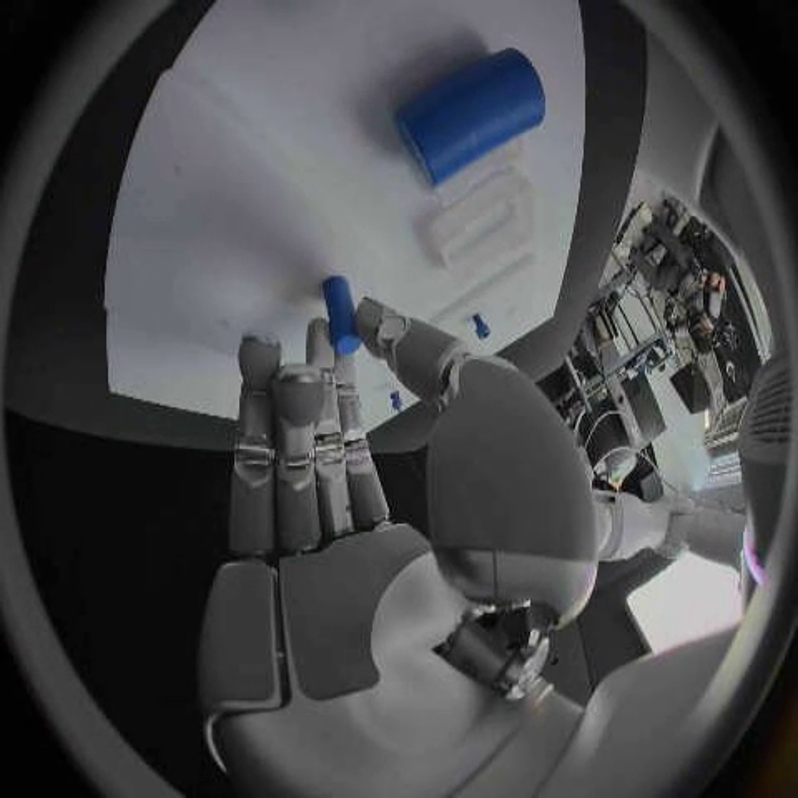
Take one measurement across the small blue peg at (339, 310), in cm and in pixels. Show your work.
True size ~ 4.2 cm
Opposite edges: (334, 276), (347, 353)
Size in pixels = sqrt((347 - 334)**2 + (353 - 276)**2) = 78 px
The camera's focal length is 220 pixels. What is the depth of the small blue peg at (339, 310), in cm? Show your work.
Depth = focal length * true size / size in pixels = 220 * 4.2 / 78 = 11.8 cm
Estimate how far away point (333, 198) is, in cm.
9.6
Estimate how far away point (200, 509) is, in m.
0.237
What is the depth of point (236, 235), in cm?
8.8
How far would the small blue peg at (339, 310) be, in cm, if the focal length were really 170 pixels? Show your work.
Depth = focal length * true size / size in pixels = 170 * 4.2 / 78 = 9.2 cm
